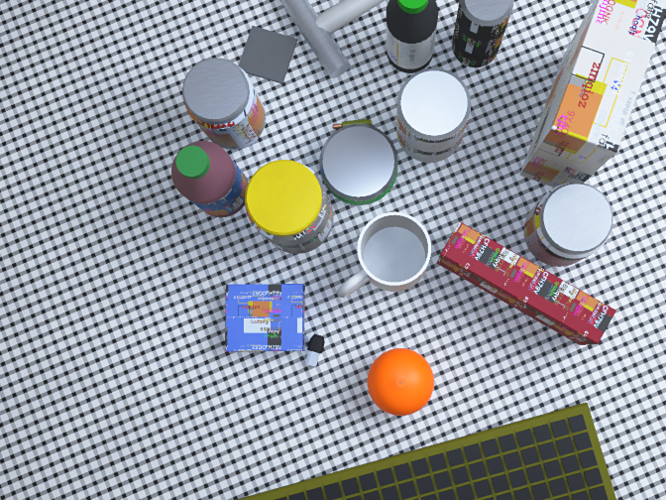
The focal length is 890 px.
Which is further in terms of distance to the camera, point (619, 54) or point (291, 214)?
point (291, 214)

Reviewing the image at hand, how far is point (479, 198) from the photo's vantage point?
3.196 feet

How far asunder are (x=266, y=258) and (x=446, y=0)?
0.36m

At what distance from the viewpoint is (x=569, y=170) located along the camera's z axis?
88.0cm

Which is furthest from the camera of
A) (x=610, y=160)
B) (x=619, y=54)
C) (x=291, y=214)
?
(x=610, y=160)

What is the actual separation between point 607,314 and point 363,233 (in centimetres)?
25.4

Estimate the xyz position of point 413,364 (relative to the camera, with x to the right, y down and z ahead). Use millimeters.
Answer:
(82, 116, 900)

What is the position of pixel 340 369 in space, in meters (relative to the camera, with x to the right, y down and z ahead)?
(0.008, 0.129, 0.962)

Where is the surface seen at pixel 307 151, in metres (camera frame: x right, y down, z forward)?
(-0.028, -0.110, 0.994)

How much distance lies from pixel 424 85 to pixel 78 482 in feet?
1.83

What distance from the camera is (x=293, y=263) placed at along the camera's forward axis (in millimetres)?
980

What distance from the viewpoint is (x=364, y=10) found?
3.252ft

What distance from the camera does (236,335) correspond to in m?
0.95

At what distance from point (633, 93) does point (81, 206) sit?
59.8 centimetres

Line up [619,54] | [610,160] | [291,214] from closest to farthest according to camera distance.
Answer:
[619,54], [291,214], [610,160]

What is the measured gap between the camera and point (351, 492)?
92.9 cm

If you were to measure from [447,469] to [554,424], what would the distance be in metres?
0.12

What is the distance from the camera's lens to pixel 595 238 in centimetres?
85.6

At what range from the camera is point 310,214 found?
0.85 metres

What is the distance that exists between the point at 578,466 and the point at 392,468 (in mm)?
193

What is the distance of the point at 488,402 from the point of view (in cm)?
94.7
